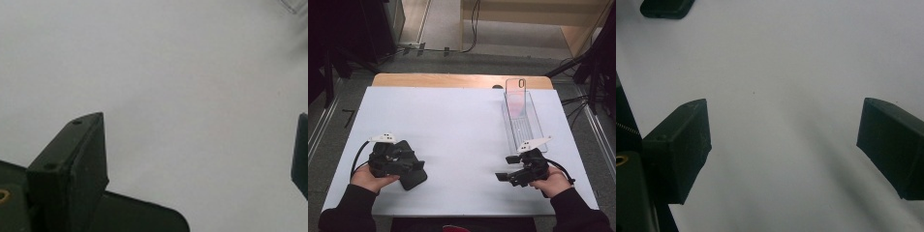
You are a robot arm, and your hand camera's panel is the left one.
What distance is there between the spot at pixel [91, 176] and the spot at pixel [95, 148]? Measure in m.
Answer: 0.009 m
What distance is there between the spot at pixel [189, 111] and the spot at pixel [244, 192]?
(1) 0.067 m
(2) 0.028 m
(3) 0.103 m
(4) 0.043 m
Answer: (1) 0.067 m
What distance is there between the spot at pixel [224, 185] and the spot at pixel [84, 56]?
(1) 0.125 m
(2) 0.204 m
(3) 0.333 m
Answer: (1) 0.125 m
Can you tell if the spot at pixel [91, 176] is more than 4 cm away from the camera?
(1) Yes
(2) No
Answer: (1) Yes
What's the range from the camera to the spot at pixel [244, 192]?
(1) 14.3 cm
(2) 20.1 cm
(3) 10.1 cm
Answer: (2) 20.1 cm
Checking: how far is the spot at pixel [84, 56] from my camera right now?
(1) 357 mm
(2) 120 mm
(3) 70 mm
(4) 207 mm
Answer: (4) 207 mm
